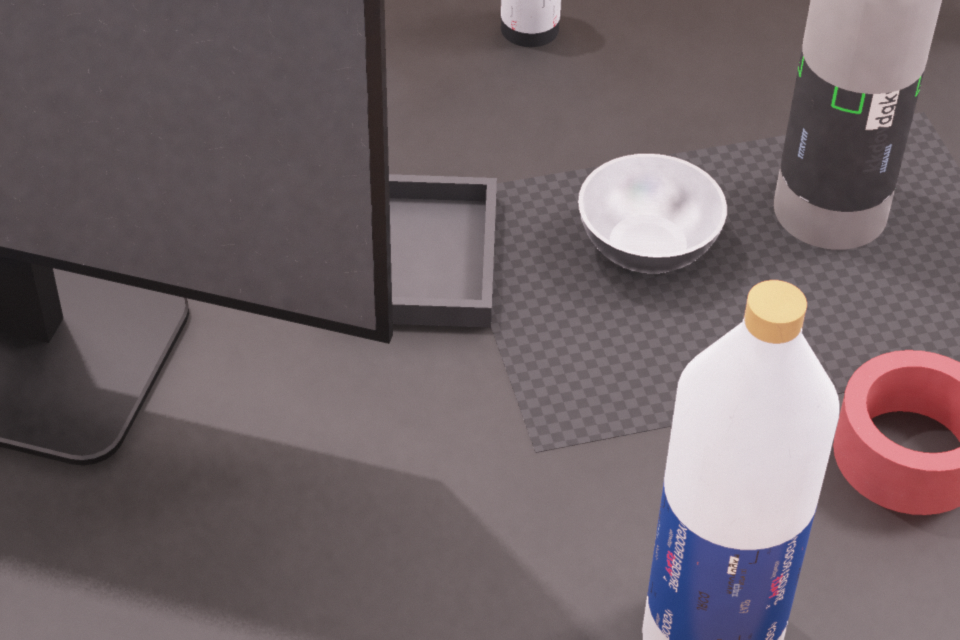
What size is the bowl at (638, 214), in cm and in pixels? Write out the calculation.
Real size ≈ 10.8 cm
Opposite edges: (580, 214), (725, 214)
Apparent size = 725 - 580 = 145 px
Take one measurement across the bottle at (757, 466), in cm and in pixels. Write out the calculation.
Real size ≈ 8.6 cm
Opposite edges: (668, 453), (823, 476)
Apparent size = √((823 - 668)² + (476 - 453)²) = 157 px
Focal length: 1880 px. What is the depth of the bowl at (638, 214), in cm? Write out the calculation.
Depth = focal length · real size / apparent size = 1880 · 10.8 / 145 = 140.0 cm
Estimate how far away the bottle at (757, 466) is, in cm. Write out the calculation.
Depth = focal length · real size / apparent size = 1880 · 8.6 / 157 = 103.0 cm
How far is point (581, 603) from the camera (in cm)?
120.8
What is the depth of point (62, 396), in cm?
130.5
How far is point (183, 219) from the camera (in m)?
1.186
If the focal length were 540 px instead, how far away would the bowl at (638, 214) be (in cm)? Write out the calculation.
Depth = focal length · real size / apparent size = 540 · 10.8 / 145 = 40.2 cm
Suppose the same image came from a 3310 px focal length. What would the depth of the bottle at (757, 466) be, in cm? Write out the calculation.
Depth = focal length · real size / apparent size = 3310 · 8.6 / 157 = 181.3 cm
